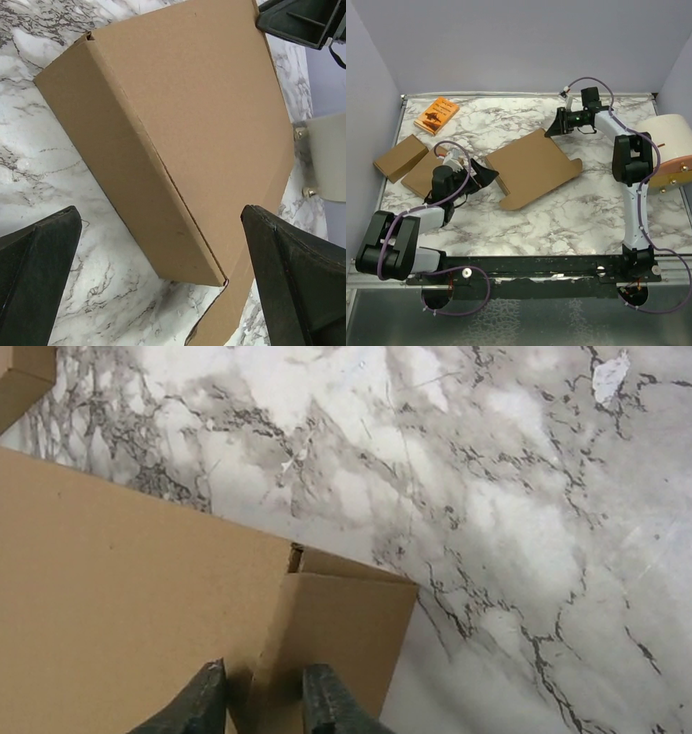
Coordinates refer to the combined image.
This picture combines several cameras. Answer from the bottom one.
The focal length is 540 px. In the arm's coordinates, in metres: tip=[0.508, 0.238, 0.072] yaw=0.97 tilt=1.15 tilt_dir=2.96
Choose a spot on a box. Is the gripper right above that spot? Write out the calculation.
Box: at (96, 603)
Going straight down, the gripper lands at: (267, 672)
Error right in the picture ~ -0.084 m
Error up in the picture ~ 0.026 m
Picture right, in the arm's axes = (cos(yaw), sin(yaw)) = (cos(0.97), sin(0.97)) = (0.565, 0.825)
Picture up, in the arm's axes = (-sin(yaw), cos(yaw)) = (-0.825, 0.565)
Move = error right * picture right + error up * picture up = -0.084 * (0.565, 0.825) + 0.026 * (-0.825, 0.565) = (-0.069, -0.055) m
Target = tip + move = (0.508, 0.238) + (-0.069, -0.055) = (0.439, 0.183) m
Length of the move = sqrt((-0.069)**2 + (-0.055)**2) = 0.088 m
Lined up (within 0.02 m)? 0.088 >= 0.02, so no
